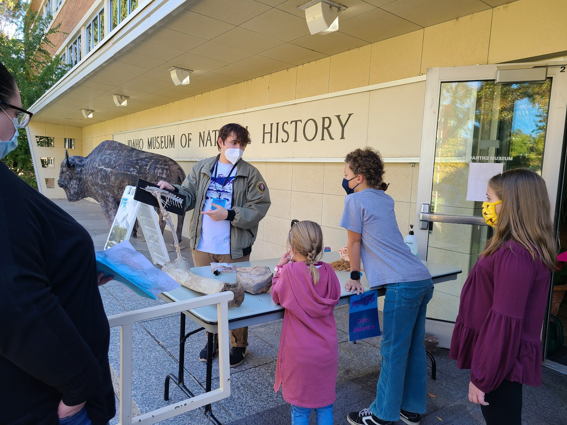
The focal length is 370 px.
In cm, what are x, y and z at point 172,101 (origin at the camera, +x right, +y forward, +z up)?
(-260, 867, 260)

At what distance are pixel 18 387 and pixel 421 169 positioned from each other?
3.51 m

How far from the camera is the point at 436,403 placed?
2.73 m

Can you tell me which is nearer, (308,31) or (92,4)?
(308,31)

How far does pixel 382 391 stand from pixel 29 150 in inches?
700

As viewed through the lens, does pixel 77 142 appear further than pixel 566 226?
Yes

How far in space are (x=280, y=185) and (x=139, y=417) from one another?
4.49m

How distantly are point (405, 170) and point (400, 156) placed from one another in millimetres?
172

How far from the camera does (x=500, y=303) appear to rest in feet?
5.16

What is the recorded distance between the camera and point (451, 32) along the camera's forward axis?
12.0ft

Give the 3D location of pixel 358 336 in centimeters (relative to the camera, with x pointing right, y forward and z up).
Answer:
(49, 245, -82)

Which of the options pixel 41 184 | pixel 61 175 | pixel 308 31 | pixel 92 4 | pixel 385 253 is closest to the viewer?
pixel 385 253

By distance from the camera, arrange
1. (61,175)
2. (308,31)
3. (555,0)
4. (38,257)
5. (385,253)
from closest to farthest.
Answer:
(38,257) → (385,253) → (555,0) → (308,31) → (61,175)

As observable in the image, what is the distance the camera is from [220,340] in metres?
1.72

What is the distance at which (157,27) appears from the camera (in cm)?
415

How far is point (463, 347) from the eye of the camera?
180cm

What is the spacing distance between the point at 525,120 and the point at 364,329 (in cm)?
241

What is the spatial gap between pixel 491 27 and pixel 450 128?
3.08 feet

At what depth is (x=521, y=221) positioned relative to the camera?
1.64 meters

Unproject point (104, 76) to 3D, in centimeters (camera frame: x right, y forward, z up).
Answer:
(-325, 669, 247)

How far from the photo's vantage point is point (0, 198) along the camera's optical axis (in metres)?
0.76

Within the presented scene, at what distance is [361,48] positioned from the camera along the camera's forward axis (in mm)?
4477

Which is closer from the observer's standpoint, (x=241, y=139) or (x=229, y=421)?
(x=229, y=421)
